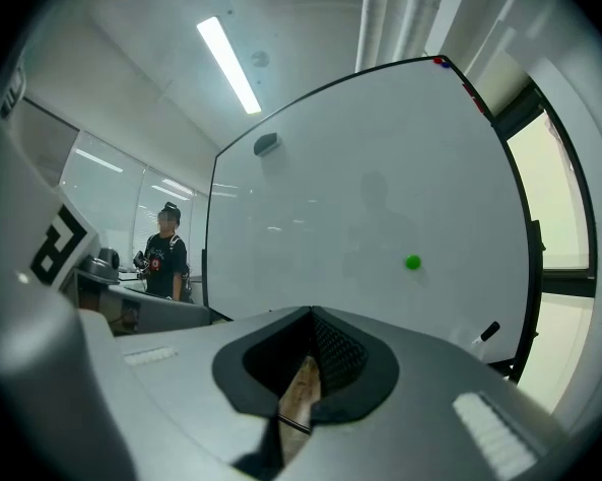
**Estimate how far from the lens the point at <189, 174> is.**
The depth of the point at <189, 174> is 253 centimeters.

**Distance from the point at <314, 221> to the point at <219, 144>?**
The estimated distance from the point at <314, 221> to the point at <219, 144> is 382 centimeters.

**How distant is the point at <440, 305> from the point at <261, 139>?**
The real-world distance between the point at <261, 139> and the point at <440, 305> is approximately 75 centimeters.

